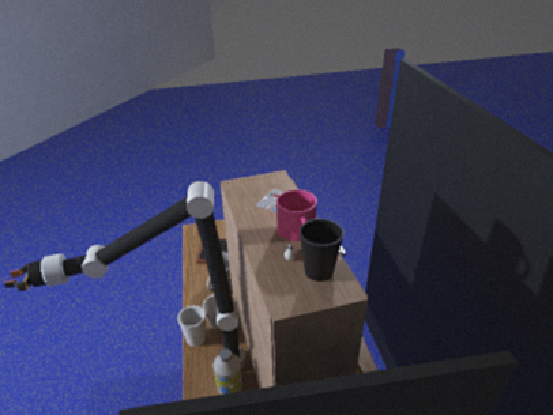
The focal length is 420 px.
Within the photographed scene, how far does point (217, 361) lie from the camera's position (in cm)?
103.4

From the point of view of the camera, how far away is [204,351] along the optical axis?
118.6 centimetres

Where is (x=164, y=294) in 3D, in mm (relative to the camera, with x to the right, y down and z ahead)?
(-635, 494, 2345)

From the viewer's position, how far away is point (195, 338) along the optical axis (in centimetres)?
117.3

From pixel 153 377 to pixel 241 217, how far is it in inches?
51.08

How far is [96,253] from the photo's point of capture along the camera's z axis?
928mm

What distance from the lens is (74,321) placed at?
2.187 m

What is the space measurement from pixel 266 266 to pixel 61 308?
1.892 metres

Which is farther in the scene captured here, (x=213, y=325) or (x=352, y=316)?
(x=213, y=325)

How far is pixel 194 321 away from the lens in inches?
48.10

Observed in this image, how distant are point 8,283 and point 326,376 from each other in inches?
27.76

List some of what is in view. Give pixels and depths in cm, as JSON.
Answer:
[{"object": "bottle", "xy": [228, 372], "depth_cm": 101.8}, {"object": "cup", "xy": [320, 255], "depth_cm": 75.8}, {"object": "mug", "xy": [294, 218], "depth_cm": 87.5}]

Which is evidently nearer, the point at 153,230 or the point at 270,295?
the point at 270,295

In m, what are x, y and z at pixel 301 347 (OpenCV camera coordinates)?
(0.047, 0.265, 0.793)

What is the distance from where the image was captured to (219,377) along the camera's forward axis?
1.027 m

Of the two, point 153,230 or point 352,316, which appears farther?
point 153,230

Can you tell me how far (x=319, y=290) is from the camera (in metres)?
0.788

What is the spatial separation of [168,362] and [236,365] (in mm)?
1091
